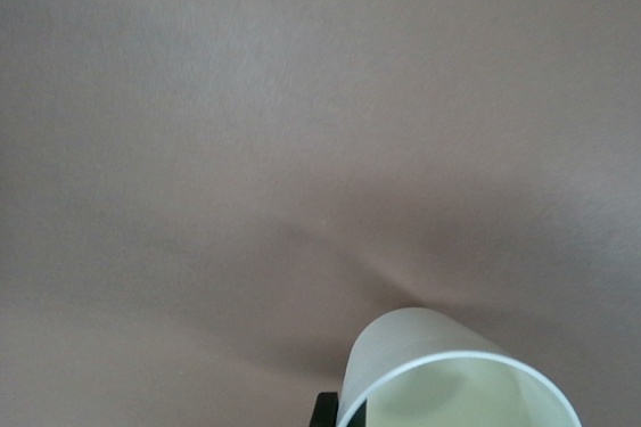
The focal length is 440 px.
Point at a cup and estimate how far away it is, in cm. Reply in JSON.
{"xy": [441, 391], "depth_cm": 22.2}
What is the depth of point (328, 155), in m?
0.206
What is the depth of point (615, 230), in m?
0.214
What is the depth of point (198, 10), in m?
0.190
